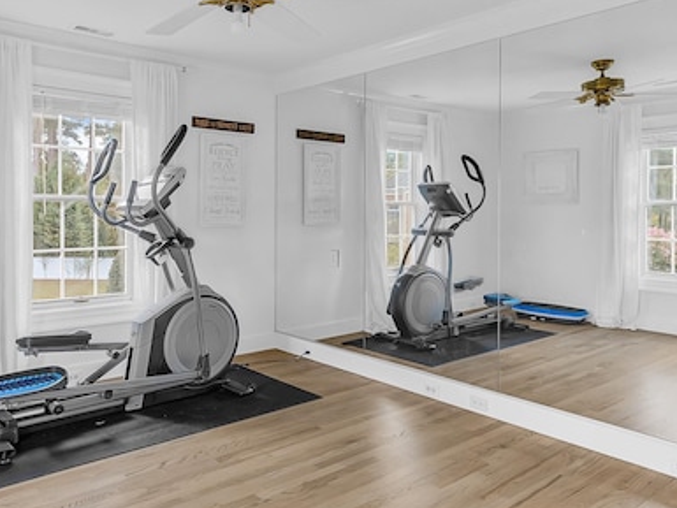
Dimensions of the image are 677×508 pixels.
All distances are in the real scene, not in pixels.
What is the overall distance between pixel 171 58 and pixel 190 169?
929 mm

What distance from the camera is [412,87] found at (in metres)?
4.27

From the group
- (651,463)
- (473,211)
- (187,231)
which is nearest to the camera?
(651,463)

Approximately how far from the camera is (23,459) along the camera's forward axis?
3.04 meters

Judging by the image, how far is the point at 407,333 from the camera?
14.8 ft

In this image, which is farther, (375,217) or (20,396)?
(375,217)

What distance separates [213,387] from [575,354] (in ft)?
8.03

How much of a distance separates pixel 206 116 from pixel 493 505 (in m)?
3.68

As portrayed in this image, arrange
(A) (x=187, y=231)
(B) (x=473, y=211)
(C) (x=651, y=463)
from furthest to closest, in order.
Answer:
(A) (x=187, y=231) > (B) (x=473, y=211) > (C) (x=651, y=463)

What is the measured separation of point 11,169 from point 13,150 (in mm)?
135

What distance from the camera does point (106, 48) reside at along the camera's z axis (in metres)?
4.20

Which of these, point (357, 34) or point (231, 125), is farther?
point (231, 125)

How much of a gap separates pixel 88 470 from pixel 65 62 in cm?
286

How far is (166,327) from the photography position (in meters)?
3.91

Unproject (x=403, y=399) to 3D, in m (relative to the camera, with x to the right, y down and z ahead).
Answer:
(0.44, 1.01, 4.20)

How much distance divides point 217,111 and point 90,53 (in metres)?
1.20

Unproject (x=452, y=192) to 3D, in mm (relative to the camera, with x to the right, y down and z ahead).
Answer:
(774, -433, 4057)

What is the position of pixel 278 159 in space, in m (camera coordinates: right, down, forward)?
(-0.58, -0.91, 5.42)

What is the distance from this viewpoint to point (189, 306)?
3995 mm

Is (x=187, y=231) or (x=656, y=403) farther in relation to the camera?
(x=187, y=231)

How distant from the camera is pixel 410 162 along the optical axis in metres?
4.30

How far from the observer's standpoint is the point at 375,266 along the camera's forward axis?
15.5 ft

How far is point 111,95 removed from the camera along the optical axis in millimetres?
4322
